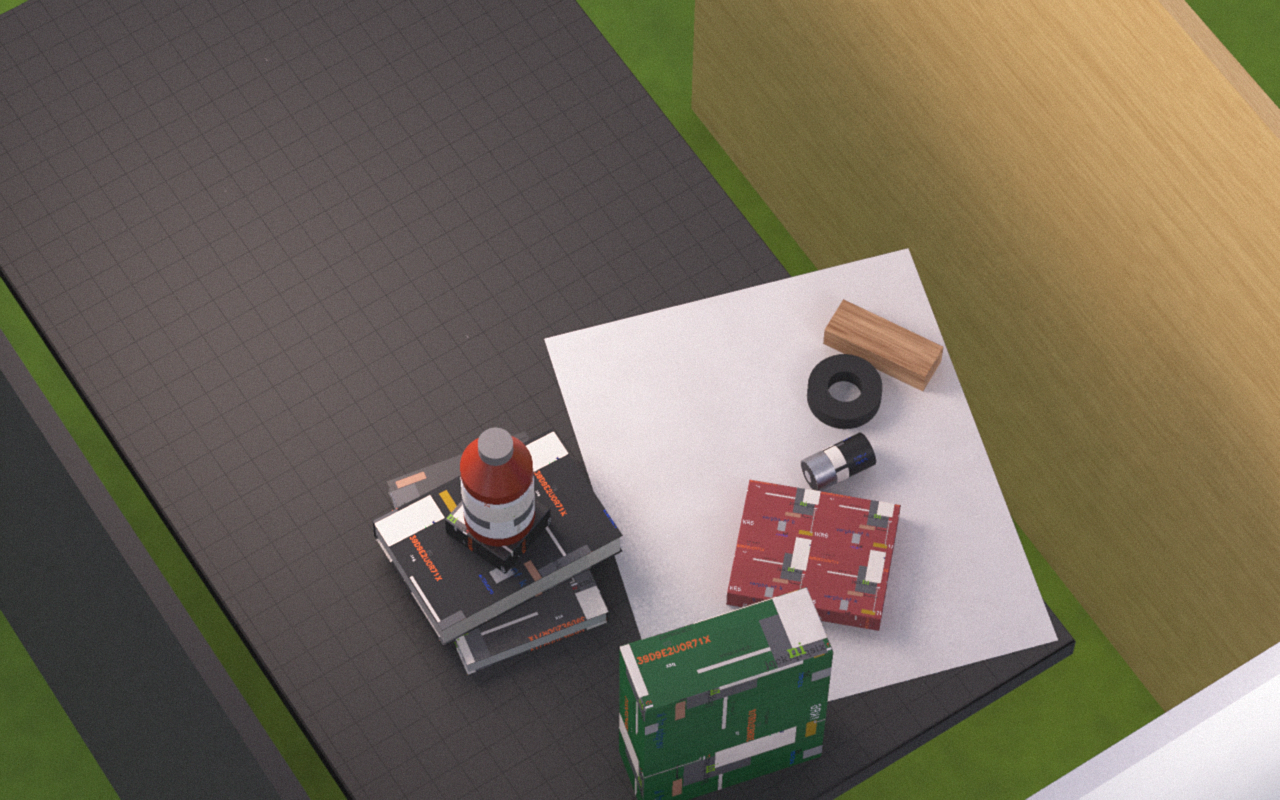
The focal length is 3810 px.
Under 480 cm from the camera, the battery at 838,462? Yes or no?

yes

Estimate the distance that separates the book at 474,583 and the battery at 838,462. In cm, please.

about 35 cm

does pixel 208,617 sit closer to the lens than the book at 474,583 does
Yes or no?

no

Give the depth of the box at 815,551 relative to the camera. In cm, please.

about 340 cm

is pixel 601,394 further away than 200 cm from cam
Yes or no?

yes

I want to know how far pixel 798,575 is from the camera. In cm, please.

about 339 cm

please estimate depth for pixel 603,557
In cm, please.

about 339 cm

